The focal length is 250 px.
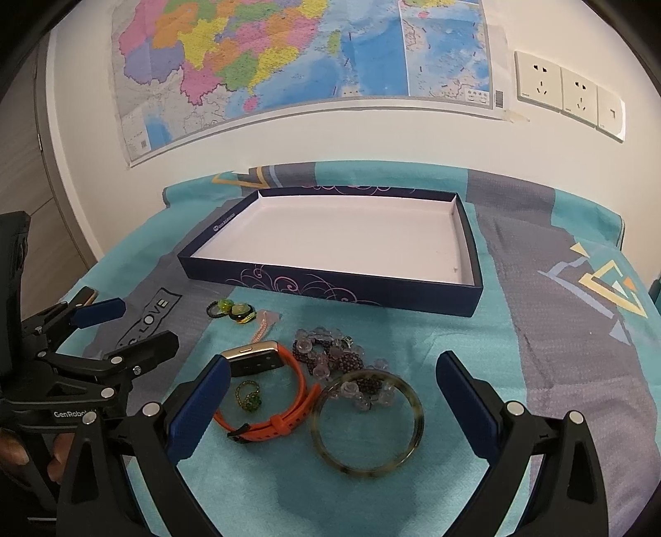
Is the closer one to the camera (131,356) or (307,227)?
(131,356)

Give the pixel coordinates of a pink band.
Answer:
[265, 324]

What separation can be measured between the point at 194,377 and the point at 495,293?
262mm

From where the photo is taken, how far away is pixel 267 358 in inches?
6.18

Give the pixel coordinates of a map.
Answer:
(289, 54)

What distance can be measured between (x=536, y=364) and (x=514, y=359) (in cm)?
2.0

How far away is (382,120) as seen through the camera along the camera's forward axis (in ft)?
1.104

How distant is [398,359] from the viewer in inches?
6.38

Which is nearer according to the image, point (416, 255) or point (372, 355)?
point (372, 355)

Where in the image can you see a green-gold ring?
[248, 395]

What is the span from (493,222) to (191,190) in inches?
23.91

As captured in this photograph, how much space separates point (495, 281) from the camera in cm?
20.3

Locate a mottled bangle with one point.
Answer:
(368,426)

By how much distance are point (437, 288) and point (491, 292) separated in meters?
0.072

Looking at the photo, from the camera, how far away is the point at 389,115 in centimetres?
32.7

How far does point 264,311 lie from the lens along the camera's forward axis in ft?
0.681

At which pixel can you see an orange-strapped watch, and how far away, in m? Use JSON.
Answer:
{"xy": [269, 397], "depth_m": 0.152}

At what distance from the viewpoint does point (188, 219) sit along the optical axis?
41.7 centimetres

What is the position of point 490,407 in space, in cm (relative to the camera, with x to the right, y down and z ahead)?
(5.3, 4.1, 6.5)

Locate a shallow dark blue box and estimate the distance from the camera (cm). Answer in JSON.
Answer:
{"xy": [331, 287], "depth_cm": 20.1}

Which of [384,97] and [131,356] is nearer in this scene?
[131,356]

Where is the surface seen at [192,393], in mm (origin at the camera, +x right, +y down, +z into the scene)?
(-50, 38, 74)

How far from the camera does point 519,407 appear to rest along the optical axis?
0.197 ft
